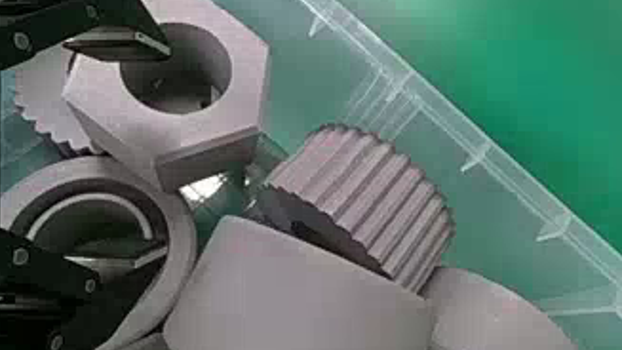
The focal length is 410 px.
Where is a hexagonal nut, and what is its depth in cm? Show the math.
Pixel: (177, 134)
Opposite edges: (111, 151), (256, 37)
Size in the image = sqrt((256 - 111)^2 + (151 - 37)^2) = 184 px
Real size: about 8.7 cm
Distance = focal length * real size / size in the image = 410 * 8.7 / 184 = 19.4 cm
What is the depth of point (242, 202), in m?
0.279
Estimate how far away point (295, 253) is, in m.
0.133
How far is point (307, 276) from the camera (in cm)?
13.0
